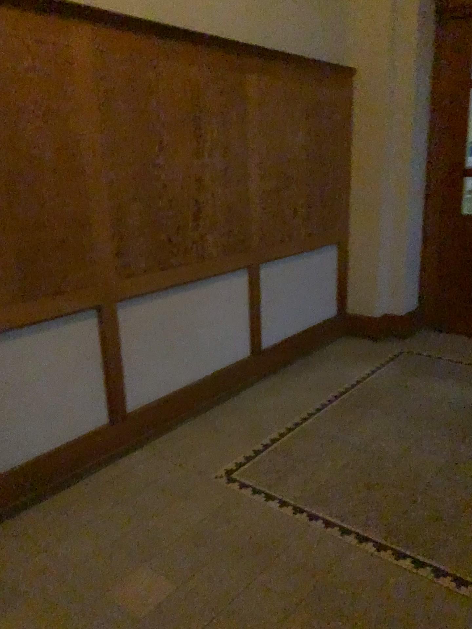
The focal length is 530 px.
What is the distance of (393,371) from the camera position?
3.97 metres

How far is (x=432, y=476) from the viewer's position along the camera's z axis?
2615 mm

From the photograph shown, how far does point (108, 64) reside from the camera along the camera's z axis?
2.51 meters

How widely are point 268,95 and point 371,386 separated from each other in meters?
2.11

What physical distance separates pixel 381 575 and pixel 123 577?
0.99m

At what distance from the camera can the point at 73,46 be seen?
92.8 inches

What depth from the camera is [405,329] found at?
476cm

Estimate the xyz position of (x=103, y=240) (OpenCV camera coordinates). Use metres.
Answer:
(-0.66, -0.33, 2.63)

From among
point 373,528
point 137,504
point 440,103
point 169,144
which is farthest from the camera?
point 440,103

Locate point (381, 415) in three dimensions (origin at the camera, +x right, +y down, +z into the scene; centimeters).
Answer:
(91, 67, 329)

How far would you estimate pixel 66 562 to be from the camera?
6.96 ft

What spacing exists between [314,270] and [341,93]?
56.4 inches

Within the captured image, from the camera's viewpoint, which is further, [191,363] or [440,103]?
[440,103]

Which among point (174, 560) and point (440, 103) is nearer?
point (174, 560)

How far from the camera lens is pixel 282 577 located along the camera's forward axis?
201 centimetres

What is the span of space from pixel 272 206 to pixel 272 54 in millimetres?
989

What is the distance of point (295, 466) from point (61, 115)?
2.05 meters

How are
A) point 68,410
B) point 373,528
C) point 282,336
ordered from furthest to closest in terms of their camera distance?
point 282,336 → point 68,410 → point 373,528

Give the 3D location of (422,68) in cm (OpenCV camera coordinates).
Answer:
(156, -198, 436)

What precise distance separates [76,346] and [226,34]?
2.01 meters

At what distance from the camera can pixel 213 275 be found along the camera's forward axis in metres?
3.35

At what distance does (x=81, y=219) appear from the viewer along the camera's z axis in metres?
2.51

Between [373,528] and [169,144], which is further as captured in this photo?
[169,144]
